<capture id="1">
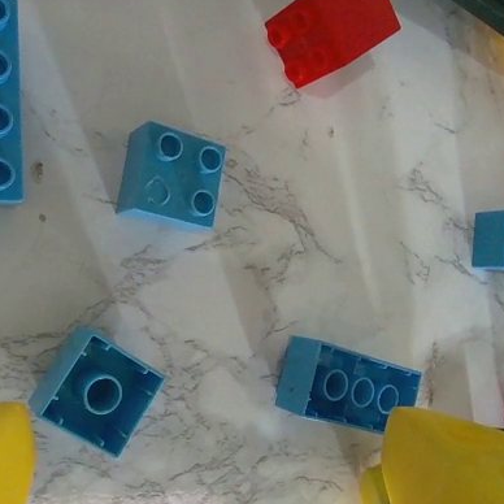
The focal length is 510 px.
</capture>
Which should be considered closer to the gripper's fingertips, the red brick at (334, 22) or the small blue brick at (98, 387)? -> the small blue brick
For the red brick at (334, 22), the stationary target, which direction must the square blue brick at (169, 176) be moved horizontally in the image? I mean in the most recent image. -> right
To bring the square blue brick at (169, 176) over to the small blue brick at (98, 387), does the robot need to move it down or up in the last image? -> down
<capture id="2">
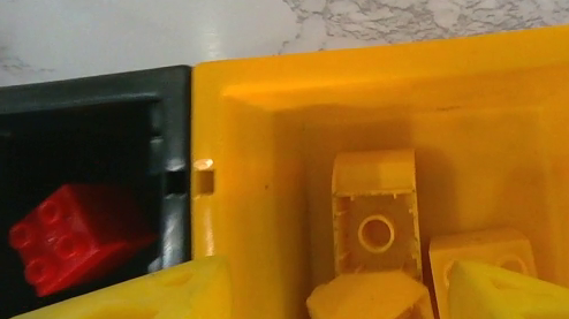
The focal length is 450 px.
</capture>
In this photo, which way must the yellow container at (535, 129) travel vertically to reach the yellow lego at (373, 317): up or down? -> down
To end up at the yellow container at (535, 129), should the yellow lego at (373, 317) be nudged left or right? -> right
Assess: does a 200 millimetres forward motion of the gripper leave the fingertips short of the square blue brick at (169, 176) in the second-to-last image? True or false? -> false
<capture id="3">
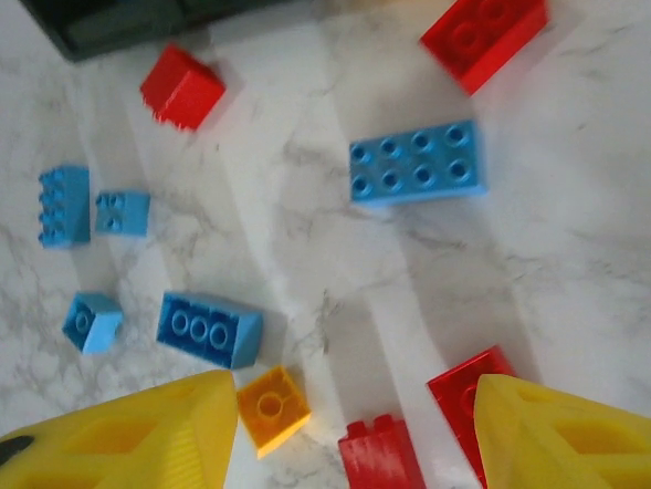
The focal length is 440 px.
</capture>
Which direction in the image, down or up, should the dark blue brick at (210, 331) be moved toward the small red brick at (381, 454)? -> down
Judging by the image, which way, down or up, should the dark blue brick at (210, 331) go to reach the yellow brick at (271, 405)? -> down
